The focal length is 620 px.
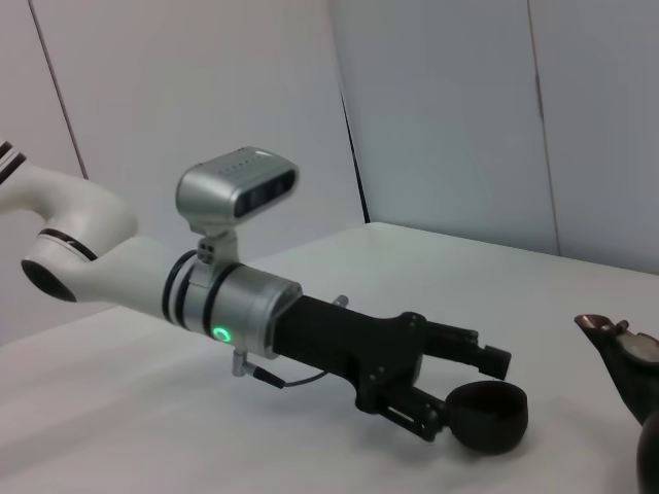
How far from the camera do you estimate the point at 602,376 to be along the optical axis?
0.454m

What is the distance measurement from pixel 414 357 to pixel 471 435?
60 millimetres

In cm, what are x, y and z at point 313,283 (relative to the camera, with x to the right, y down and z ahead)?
(-2.9, 4.5, 79.0)

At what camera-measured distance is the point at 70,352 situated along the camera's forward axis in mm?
723

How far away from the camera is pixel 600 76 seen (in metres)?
0.596

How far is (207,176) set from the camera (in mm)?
393

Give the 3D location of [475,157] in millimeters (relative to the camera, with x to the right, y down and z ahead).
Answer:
(173, -113, 781)

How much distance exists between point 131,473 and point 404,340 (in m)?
0.224

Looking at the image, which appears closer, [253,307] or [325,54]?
[253,307]

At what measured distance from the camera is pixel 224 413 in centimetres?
50.9

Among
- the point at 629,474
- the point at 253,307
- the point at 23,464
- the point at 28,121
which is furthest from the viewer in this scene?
the point at 28,121

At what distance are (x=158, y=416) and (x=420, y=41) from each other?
544mm

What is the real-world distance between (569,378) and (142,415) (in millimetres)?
347

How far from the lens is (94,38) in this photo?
779mm

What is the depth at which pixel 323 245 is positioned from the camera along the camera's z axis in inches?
37.72

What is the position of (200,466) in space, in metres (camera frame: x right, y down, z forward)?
(-0.096, 0.154, 0.442)

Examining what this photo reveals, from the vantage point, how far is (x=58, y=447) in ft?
1.676

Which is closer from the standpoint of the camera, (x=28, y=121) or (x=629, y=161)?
(x=629, y=161)

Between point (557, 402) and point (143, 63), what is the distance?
65.3cm

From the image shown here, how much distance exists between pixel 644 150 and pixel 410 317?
0.331m

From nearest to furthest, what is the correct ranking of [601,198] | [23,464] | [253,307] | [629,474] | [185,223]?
[629,474] → [253,307] → [23,464] → [601,198] → [185,223]

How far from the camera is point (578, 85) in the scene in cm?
62.1

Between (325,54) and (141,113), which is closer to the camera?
(141,113)
